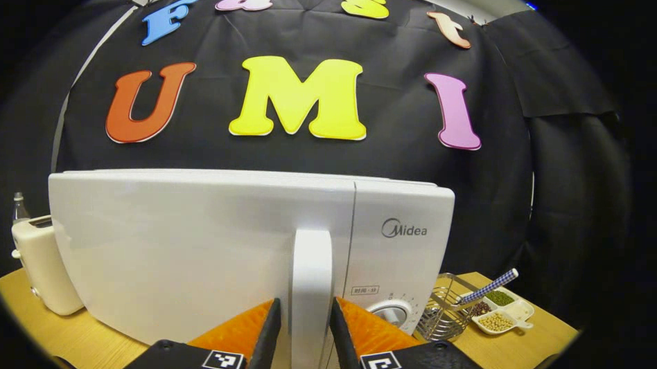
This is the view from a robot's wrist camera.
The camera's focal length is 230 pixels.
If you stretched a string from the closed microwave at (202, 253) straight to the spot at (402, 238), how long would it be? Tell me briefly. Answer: Roughly 12.7 centimeters.
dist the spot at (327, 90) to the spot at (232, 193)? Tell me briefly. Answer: My estimate is 52.0 centimeters.
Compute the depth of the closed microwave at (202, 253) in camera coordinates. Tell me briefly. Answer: It's about 11.7 centimeters away.
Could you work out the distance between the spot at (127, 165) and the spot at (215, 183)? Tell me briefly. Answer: approx 61.8 centimeters
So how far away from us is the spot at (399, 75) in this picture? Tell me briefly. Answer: Somewhere near 57.5 centimeters.
